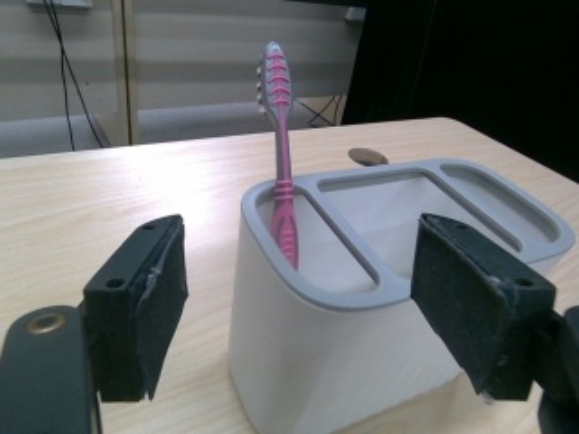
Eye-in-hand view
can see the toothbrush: Yes
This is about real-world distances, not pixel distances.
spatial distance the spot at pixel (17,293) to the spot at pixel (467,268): 26 centimeters
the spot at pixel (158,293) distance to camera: 8 centimeters
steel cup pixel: Not found
